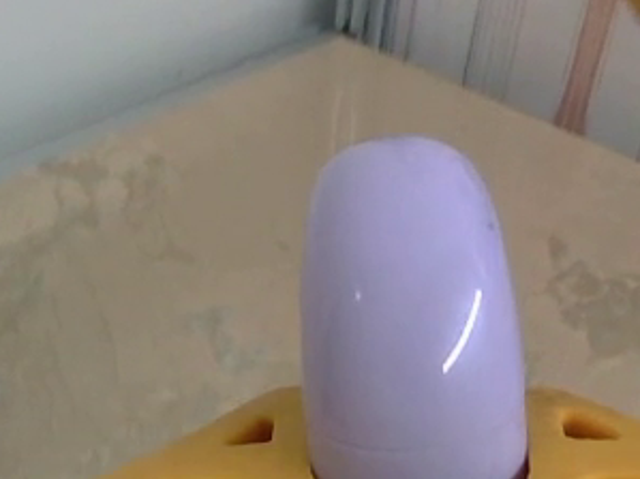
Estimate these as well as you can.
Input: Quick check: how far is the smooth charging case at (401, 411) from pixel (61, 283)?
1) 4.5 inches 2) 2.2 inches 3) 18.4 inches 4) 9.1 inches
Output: 3
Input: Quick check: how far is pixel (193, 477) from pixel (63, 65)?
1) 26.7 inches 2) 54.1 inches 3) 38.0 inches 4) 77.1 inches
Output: 1
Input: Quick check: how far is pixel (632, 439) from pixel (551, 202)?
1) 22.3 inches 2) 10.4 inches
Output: 1
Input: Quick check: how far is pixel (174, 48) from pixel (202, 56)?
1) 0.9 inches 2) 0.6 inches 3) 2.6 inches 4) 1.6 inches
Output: 4
